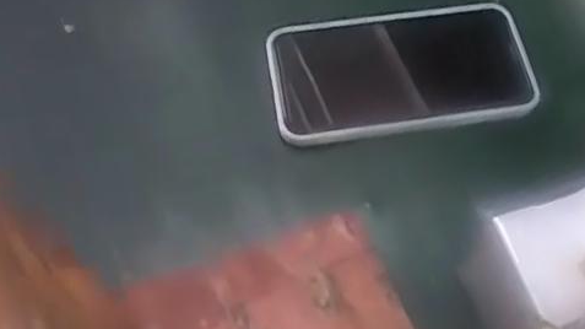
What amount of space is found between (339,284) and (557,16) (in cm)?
22.4

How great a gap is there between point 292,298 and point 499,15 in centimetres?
21.1

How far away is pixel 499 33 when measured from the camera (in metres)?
0.444

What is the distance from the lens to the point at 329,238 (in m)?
0.355

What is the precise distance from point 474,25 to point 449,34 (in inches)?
0.60

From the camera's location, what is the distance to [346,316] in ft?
1.127

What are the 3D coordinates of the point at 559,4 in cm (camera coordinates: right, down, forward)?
(16.1, -9.6, 45.1)

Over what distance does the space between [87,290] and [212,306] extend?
2.93 inches

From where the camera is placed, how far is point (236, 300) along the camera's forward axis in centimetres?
33.8

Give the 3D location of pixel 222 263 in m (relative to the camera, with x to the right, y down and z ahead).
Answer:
(-0.030, 0.042, 0.340)

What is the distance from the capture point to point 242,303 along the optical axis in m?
0.338

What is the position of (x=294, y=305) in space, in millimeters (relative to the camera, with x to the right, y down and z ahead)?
(1, 61, 343)

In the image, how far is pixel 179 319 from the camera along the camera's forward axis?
1.082 feet

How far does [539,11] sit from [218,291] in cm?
26.1

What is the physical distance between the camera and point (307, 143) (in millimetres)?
409

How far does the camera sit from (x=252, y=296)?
340mm

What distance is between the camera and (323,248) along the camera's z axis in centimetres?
35.3
